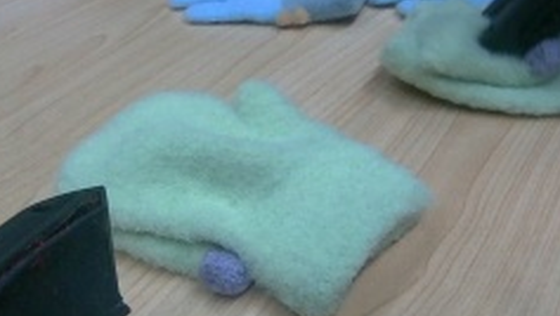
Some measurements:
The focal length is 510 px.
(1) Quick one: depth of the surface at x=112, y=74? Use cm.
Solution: Maybe 27.6 centimeters.
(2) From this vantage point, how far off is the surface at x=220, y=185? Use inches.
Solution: Approximately 6.5 inches.
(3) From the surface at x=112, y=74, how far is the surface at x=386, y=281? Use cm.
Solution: Close to 18.9 centimeters.
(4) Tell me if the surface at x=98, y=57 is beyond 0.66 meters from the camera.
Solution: nope
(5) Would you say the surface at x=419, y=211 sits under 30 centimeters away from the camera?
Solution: yep
